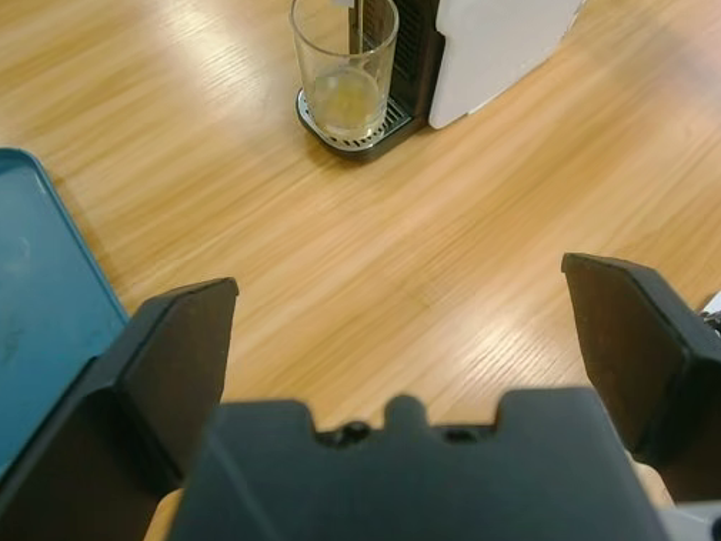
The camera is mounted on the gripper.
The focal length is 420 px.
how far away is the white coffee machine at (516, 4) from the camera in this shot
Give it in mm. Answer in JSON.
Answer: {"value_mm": 324}
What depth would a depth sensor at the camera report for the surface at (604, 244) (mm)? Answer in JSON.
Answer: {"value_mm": 363}
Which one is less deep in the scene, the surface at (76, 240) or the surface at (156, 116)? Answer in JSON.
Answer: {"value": "surface at (76, 240)"}
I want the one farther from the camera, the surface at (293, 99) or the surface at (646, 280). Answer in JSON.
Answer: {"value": "surface at (293, 99)"}
